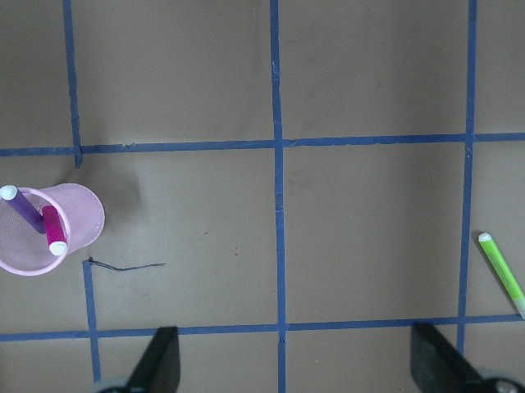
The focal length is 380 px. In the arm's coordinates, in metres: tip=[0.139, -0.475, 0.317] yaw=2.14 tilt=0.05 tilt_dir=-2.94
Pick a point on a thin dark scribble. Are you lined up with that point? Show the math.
Thin dark scribble: pixel (121, 269)
Where the gripper would land: (269, 226)
Gap right in the image ~ -0.190 m
Gap up in the image ~ -0.050 m
Image right, in the arm's axes = (cos(yaw), sin(yaw)) = (cos(2.14), sin(2.14)) = (-0.539, 0.842)
Image up, in the arm's axes = (-sin(yaw), cos(yaw)) = (-0.842, -0.539)
Move = gap right * image right + gap up * image up = -0.190 * (-0.539, 0.842) + (-0.050) * (-0.842, -0.539) = (0.145, -0.133) m
Goal = tip + move = (0.139, -0.475) + (0.145, -0.133) = (0.284, -0.608) m
Distance to move = sqrt(0.145**2 + (-0.133)**2) = 0.197 m
Lined up (within 0.02 m)? 0.197 >= 0.02, so no
